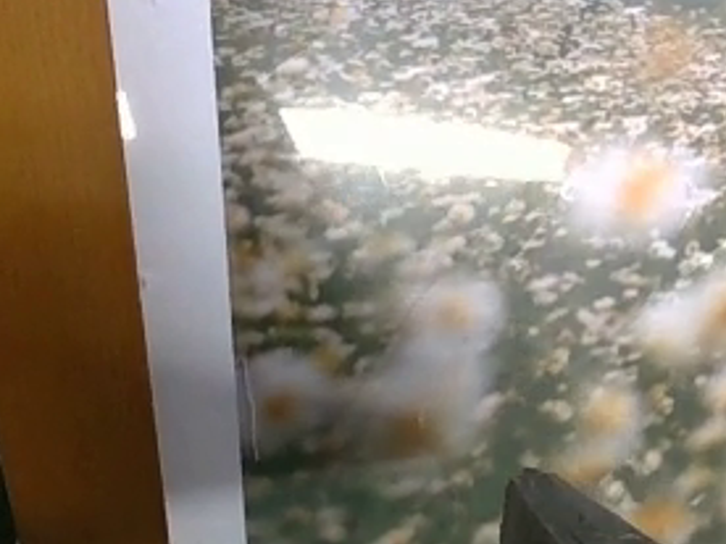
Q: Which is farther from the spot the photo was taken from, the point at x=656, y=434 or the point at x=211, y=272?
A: the point at x=656, y=434
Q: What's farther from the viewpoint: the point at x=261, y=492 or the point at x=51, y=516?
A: the point at x=261, y=492
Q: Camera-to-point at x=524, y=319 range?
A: around 162 mm
